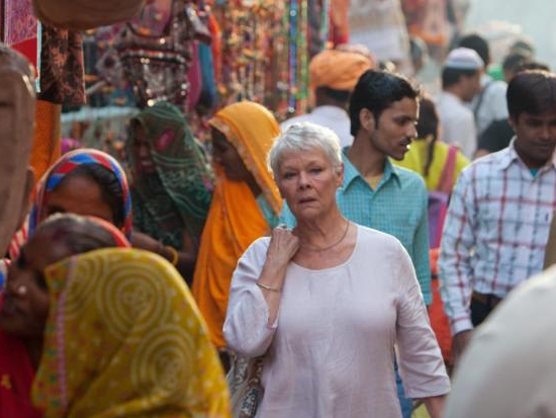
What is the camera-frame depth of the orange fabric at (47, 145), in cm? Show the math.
Edge pixels: (46, 101), (38, 181)
Real span parallel to the image plane: about 31.3 cm
Span in the image = sqrt((46 - 38)^2 + (181 - 101)^2) = 80 px
Focal length: about 1460 px
Depth = focal length * real span / span in the image = 1460 * 31.3 / 80 = 571.2 cm
